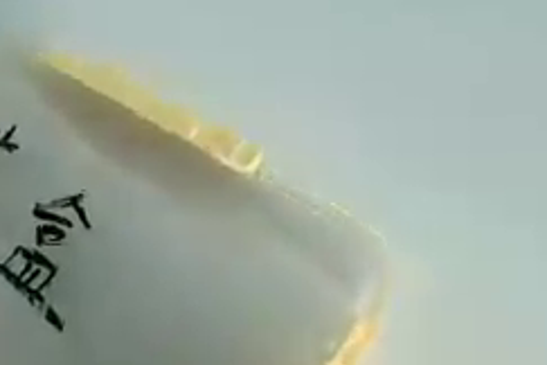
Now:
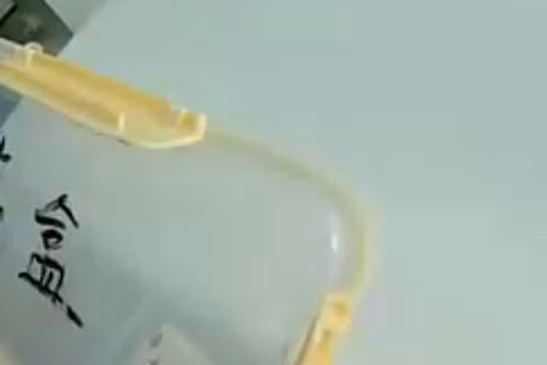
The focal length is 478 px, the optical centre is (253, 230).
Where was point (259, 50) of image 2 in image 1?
out of view
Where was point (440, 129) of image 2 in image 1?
[486, 11]
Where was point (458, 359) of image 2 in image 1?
[464, 282]
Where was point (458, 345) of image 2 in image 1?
[467, 265]
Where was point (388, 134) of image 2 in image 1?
[424, 0]
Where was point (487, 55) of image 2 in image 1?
out of view
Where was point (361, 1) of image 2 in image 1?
out of view
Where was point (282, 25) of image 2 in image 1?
out of view
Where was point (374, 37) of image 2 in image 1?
out of view
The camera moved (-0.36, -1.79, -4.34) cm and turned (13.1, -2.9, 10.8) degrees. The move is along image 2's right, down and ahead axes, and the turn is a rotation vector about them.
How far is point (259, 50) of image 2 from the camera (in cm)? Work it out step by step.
Same point in image 1: out of view, so can't triangulate
Estimated depth ~ 29.2 cm
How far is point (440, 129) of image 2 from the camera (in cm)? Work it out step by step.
Same point in image 1: (486, 11)
Lens distortion: too large to triangulate
Estimated depth ~ 22.1 cm
